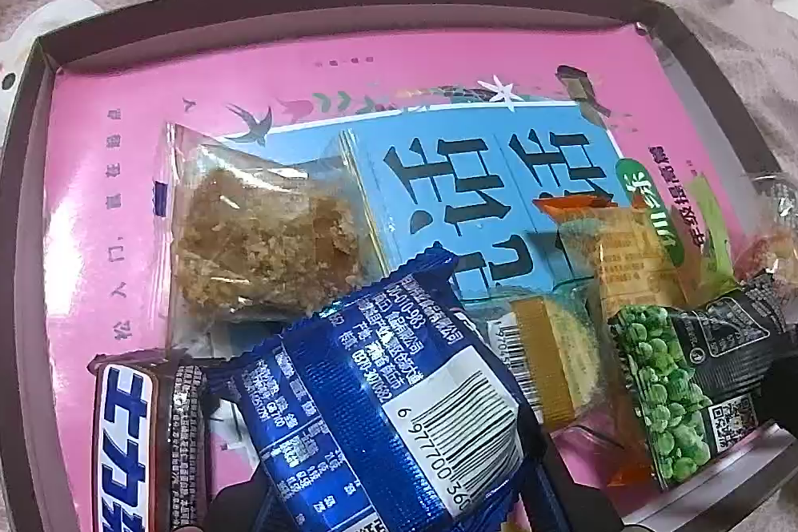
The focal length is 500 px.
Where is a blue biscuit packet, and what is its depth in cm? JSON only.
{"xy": [380, 411], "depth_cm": 9.3}
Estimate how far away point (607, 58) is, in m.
0.210
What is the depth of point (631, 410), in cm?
12.9
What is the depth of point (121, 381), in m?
0.110
